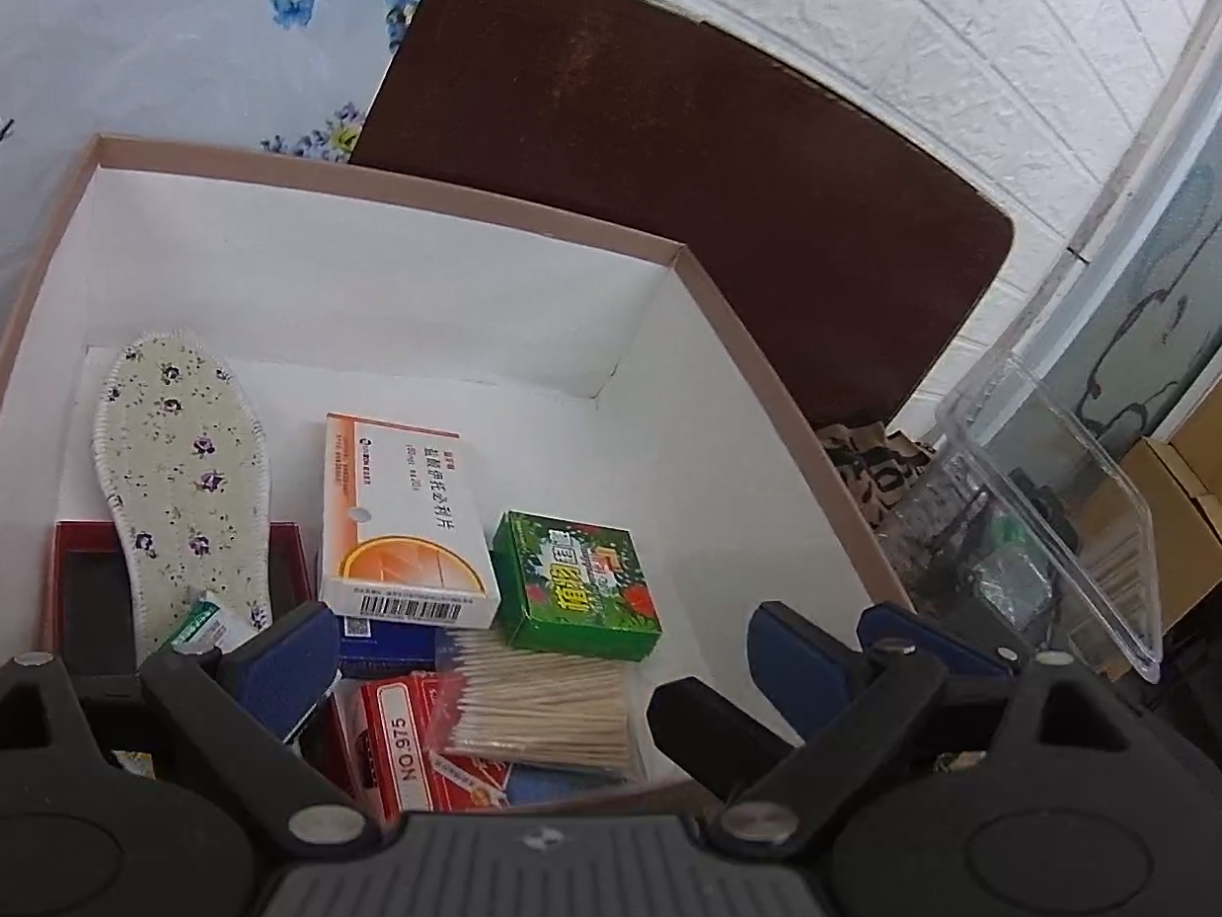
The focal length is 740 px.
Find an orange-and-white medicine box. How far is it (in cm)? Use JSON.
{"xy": [405, 525], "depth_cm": 27.8}
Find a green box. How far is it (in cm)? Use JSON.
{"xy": [577, 584], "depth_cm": 28.8}
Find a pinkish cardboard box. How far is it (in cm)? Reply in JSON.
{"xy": [59, 278], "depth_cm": 21.8}
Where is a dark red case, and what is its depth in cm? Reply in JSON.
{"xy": [89, 614], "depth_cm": 22.3}
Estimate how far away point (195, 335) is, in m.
0.328
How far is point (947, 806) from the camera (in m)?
0.056
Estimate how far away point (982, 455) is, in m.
0.360
